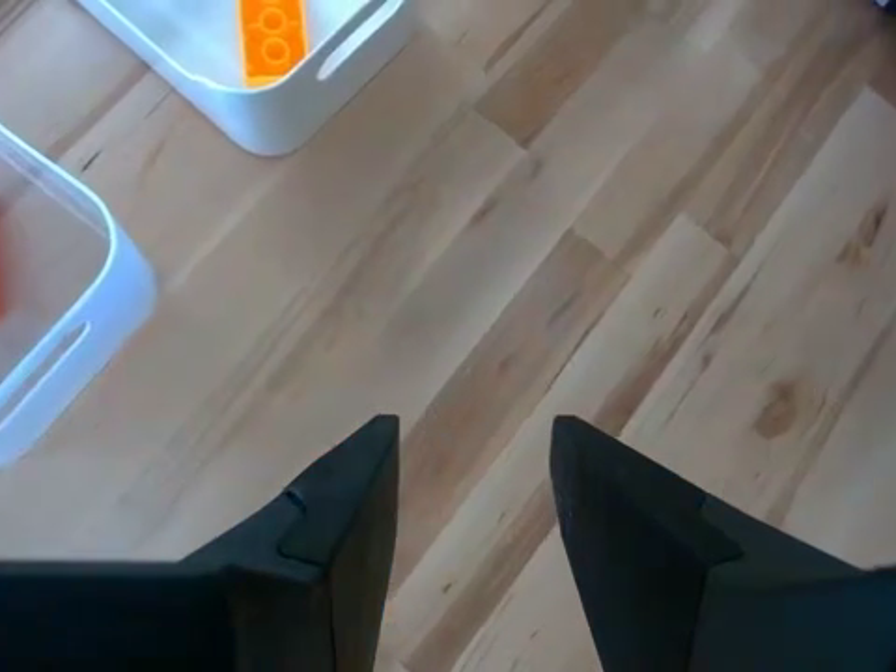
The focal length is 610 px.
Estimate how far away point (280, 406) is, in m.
0.293
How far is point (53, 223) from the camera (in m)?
0.293
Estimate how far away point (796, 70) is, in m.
0.353
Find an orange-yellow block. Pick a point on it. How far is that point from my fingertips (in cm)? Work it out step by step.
Where the fingertips would meet: at (486, 447), depth ≈ 11.0 cm
Orange-yellow block: at (271, 38), depth ≈ 29.2 cm
Forward = object depth - fingertip depth = 29.2 - 11.0 = 18.2 cm
Right of the fingertips ≈ -8.7 cm
Down from the fingertips ≈ -16.7 cm
Straight-line distance = √(forward² + right² + down²) = √(18.2² + (-8.7)² + (-16.7)²) = 26.2 cm
